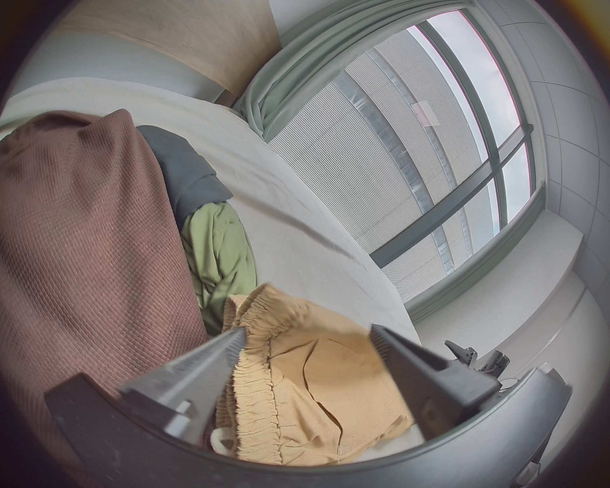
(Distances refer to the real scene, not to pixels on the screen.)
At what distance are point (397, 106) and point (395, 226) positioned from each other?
0.931m

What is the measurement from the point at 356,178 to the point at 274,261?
3.446ft

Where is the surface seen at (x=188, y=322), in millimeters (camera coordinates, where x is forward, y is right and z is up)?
(89, -78, -52)

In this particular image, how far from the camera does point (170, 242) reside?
9.9 cm

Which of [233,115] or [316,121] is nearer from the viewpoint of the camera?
[233,115]

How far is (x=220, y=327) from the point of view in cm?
12.1

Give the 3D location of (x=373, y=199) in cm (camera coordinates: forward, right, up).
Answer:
(117.5, 52.5, 34.1)

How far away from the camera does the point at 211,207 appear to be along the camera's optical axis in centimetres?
14.5

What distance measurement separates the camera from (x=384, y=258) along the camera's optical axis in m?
1.357

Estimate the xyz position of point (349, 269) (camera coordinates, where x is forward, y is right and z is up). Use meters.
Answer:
(0.551, 0.155, -0.086)

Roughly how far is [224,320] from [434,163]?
1581mm

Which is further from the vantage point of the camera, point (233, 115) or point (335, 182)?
point (335, 182)

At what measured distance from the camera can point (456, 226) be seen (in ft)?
4.076

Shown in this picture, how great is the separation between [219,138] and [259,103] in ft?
1.956

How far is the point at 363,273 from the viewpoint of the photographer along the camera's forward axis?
2.248 ft

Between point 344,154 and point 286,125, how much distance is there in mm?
420

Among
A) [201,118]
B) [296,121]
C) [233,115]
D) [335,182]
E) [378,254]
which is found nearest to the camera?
[201,118]

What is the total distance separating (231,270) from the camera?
13.8 cm

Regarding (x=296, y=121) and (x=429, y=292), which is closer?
(x=296, y=121)

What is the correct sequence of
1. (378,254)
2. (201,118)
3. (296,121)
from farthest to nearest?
(378,254)
(296,121)
(201,118)

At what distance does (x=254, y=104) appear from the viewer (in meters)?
0.686

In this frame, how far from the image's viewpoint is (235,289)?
0.443ft

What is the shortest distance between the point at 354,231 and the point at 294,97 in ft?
3.370
